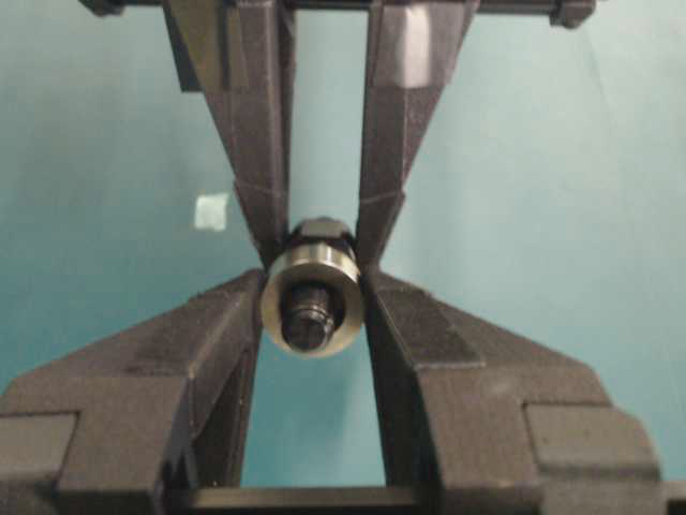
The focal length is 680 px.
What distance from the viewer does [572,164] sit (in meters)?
0.317

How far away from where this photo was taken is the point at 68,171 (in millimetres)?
278

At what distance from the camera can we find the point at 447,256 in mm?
284

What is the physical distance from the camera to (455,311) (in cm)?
12.5

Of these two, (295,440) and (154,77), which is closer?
(295,440)

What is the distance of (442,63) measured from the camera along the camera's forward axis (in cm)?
13.4

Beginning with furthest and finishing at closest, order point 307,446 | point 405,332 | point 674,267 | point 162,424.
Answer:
1. point 674,267
2. point 307,446
3. point 405,332
4. point 162,424

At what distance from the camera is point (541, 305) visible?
0.922 feet

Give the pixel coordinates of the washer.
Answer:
(312, 299)

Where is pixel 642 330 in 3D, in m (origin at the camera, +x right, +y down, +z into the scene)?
(0.130, 0.032, 0.283)

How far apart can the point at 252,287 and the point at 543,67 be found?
25.9 centimetres

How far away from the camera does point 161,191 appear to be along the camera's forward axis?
11.00 inches

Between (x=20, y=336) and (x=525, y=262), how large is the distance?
0.200 meters

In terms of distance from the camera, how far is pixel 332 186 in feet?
0.947

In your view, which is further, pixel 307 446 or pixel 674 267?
pixel 674 267

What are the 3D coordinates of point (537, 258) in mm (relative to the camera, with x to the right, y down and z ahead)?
(88, 2, 291)

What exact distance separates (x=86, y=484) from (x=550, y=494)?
0.049 m

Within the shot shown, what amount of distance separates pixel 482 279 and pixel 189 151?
0.441 ft
